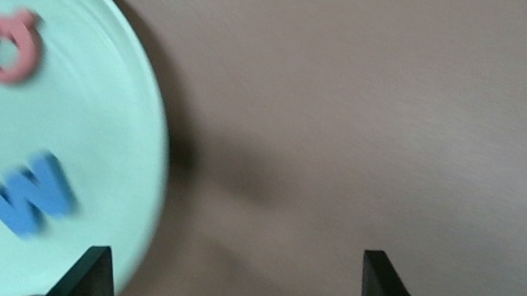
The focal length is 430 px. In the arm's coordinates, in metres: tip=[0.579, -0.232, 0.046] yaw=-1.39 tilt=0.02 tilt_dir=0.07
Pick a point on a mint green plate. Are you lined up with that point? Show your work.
Mint green plate: pixel (90, 110)
Going straight down, the gripper lands at: (245, 225)
Gap right in the picture ~ -0.073 m
Gap up in the picture ~ 0.061 m
Picture right, in the arm's axes = (cos(yaw), sin(yaw)) = (cos(-1.39), sin(-1.39)) = (0.180, -0.984)
Picture up, in the arm's axes = (-sin(yaw), cos(yaw)) = (0.984, 0.180)
Move = gap right * picture right + gap up * picture up = -0.073 * (0.180, -0.984) + 0.061 * (0.984, 0.180) = (0.047, 0.083) m
Target = tip + move = (0.579, -0.232) + (0.047, 0.083) = (0.626, -0.149) m
Length of the move = sqrt(0.047**2 + 0.083**2) = 0.095 m
Lined up (within 0.02 m)? 0.095 >= 0.02, so no
